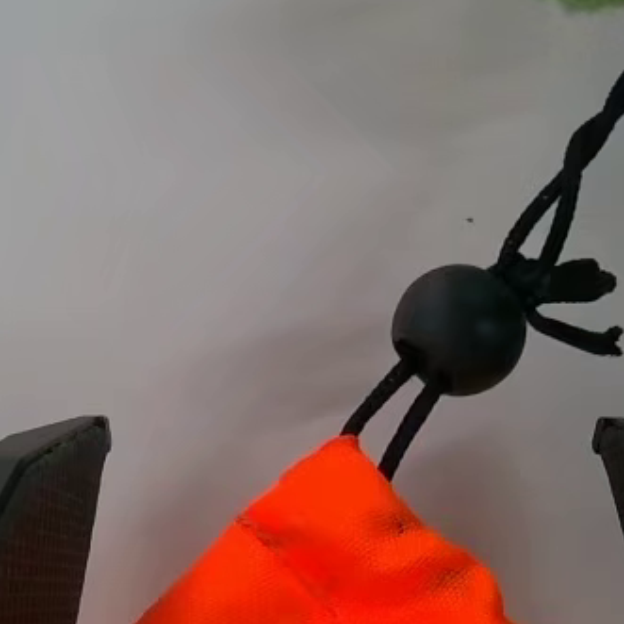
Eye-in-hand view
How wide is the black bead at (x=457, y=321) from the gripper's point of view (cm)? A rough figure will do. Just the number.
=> 2
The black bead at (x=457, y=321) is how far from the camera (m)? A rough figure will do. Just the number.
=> 0.10
